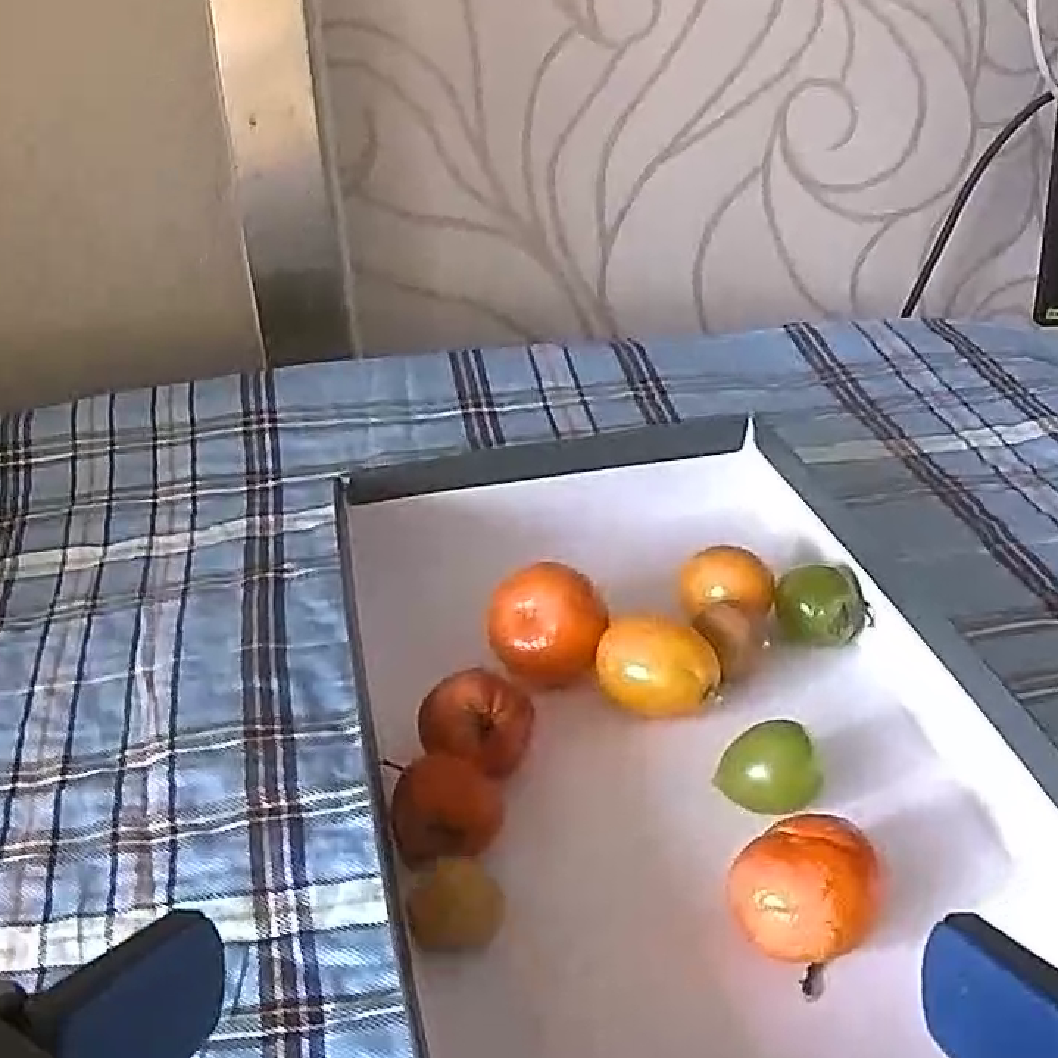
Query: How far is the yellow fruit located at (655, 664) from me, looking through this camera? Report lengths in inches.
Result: 13.1 inches.
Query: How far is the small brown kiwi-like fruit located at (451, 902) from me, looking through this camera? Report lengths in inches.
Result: 10.8 inches.
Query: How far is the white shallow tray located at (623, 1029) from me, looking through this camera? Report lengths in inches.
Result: 10.2 inches.
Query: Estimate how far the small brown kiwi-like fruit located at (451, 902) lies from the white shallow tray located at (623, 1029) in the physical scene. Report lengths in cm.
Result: 5.4 centimetres.
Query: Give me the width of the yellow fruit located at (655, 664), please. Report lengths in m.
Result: 0.038 metres.
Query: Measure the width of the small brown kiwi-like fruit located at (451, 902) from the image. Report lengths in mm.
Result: 26 millimetres.
